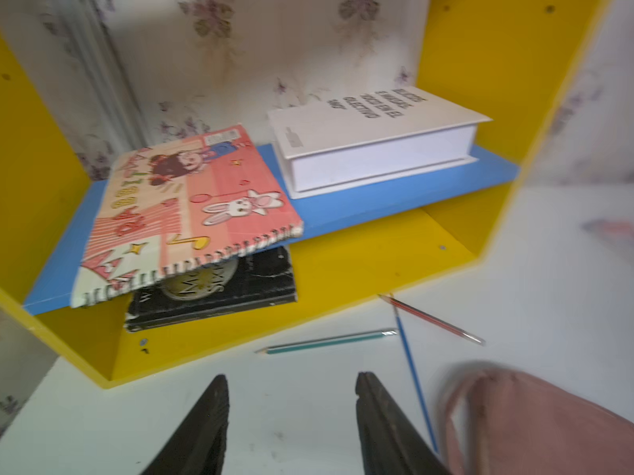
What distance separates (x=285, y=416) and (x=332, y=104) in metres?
0.359

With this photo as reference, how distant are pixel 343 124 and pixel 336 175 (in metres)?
0.065

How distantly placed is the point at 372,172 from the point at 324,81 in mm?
259

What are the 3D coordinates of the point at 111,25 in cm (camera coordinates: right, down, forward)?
(-34.2, -33.0, 41.0)

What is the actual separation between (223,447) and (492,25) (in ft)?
1.326

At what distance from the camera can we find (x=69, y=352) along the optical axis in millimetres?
236

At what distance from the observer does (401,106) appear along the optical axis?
34.3 cm

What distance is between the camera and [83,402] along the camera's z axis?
0.274 m

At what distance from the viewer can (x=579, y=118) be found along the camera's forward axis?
0.505 meters

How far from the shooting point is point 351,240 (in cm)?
43.2

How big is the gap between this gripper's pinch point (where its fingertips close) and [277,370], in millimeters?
225

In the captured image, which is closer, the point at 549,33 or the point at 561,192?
the point at 549,33

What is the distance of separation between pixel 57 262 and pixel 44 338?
2.46 inches

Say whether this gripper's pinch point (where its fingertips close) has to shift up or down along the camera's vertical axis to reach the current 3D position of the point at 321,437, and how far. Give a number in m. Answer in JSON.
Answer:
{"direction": "down", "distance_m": 0.127}

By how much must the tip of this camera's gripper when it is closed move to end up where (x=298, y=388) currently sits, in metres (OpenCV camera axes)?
(-0.013, 0.101, 0.189)

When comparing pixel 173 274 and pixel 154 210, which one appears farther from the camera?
pixel 154 210

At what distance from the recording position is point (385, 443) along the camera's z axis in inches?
2.81

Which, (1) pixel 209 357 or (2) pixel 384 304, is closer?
(1) pixel 209 357

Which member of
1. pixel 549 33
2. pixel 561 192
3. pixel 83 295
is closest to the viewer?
pixel 83 295

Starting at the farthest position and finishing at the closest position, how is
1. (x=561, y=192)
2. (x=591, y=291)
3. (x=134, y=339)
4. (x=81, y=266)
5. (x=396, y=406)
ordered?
(x=561, y=192)
(x=591, y=291)
(x=134, y=339)
(x=81, y=266)
(x=396, y=406)

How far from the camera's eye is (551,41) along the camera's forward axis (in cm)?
25.1

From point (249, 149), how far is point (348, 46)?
24.4cm

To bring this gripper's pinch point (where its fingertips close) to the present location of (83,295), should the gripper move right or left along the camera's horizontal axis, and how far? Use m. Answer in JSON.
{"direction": "left", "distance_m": 0.169}

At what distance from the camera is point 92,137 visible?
42.7 cm

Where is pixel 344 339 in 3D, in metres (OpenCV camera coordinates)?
(0.030, 0.113, 0.320)

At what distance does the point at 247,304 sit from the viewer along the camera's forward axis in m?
0.330

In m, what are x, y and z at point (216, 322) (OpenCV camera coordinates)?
(-0.129, 0.102, 0.331)
